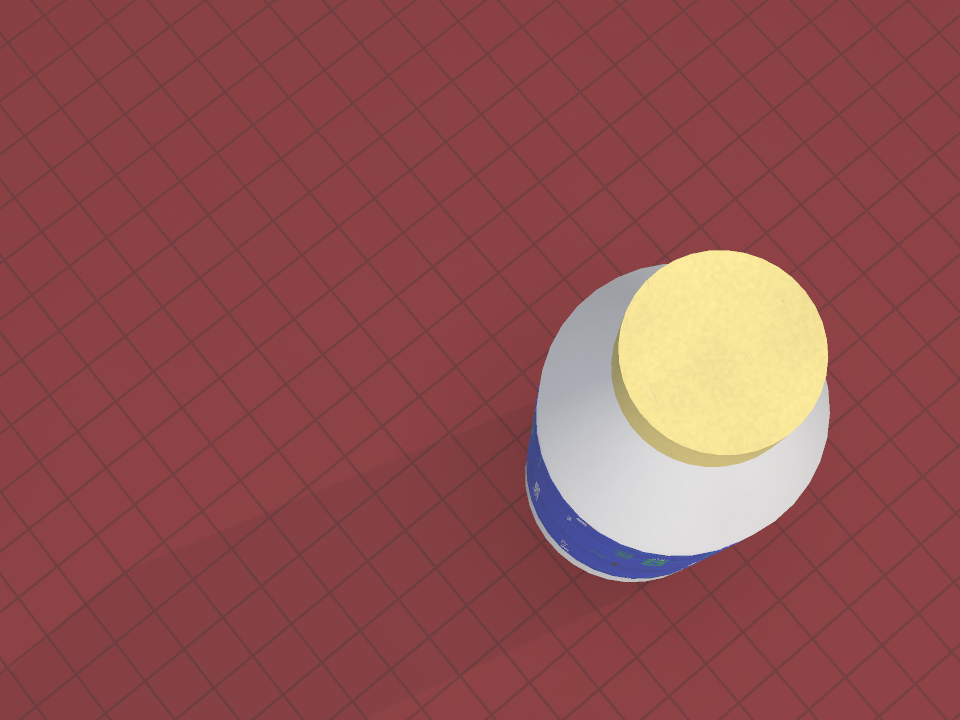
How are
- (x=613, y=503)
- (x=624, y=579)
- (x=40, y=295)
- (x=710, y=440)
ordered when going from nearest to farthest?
(x=710, y=440) < (x=613, y=503) < (x=624, y=579) < (x=40, y=295)

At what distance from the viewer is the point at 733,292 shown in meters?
0.216

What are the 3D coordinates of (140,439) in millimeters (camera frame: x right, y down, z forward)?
(-81, 19, 358)

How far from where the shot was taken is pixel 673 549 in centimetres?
25.3

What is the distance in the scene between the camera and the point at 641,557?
0.277 metres

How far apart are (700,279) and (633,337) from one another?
1.3cm

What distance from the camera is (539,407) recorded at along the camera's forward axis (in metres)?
0.257

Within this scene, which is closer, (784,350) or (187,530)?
(784,350)

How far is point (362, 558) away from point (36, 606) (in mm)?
77

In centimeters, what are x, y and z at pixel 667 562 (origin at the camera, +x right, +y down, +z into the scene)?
(3.5, 3.8, 28.3)

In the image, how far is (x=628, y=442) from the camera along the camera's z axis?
0.233 m

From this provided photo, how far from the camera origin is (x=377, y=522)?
0.354 m

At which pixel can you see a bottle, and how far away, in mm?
(677, 415), 213 mm

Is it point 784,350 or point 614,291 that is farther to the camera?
point 614,291

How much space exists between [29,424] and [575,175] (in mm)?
146

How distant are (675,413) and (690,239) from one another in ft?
0.528

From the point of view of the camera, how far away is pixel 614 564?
30.8cm

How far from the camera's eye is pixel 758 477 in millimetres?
237
